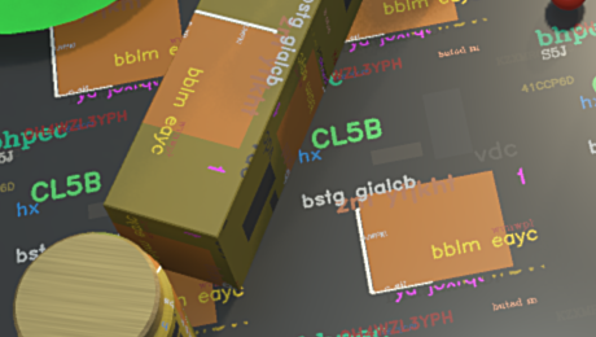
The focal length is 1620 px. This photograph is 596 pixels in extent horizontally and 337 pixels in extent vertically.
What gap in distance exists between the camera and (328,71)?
1.012 meters

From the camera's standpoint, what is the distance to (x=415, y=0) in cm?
103.9

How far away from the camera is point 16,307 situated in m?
0.858

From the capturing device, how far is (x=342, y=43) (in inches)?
40.37

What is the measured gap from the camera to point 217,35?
3.141 feet

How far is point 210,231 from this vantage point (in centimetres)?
89.6
